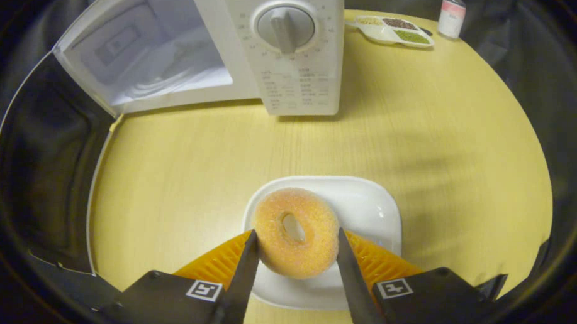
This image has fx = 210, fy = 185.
Question: whether the white plate at <371, 210> is farther from the viewer than the spot at <240, 94>
Answer: no

Question: What's the front-to-back distance from the spot at <378, 268> to the spot at <431, 268>, relative to the camera? Answer in a sentence.
Answer: The spot at <431, 268> sits 1.8in further back.

Question: distance camera the open microwave at <275, 14>
Answer in a sentence.
Answer: Its depth is about 3.9in.

